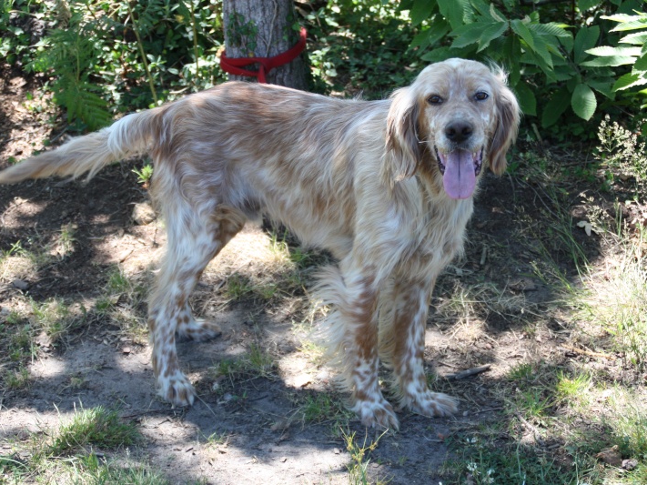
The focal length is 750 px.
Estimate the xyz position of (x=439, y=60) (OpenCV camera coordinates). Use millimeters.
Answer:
(702, -1097, 4544)

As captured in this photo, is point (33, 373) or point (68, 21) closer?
point (33, 373)

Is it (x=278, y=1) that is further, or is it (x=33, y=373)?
(x=278, y=1)

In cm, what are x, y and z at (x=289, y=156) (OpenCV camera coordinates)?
(-18, -45, 394)

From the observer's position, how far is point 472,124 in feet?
10.2

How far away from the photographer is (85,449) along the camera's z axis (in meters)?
3.38

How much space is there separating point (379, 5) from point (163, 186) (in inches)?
127

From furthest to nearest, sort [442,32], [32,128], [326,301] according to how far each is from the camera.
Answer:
[32,128] > [442,32] > [326,301]

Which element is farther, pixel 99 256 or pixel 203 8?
pixel 203 8

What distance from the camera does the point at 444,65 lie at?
3.26 meters

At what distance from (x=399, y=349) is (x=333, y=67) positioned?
2.84 metres

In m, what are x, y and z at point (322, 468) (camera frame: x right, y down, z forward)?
(0.00, 1.01, 3.37)

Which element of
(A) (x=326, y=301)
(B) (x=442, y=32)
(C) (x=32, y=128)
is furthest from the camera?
(C) (x=32, y=128)

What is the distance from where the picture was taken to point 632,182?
5.09 meters

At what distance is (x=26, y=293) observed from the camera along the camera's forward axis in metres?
4.66

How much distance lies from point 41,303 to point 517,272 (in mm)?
2946

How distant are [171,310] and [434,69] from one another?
186cm

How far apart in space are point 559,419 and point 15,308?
124 inches

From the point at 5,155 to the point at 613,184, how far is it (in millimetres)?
4387

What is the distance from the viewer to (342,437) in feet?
11.8

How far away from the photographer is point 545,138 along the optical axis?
5.47 metres

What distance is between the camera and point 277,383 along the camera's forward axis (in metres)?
4.05

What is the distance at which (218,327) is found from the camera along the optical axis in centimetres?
453
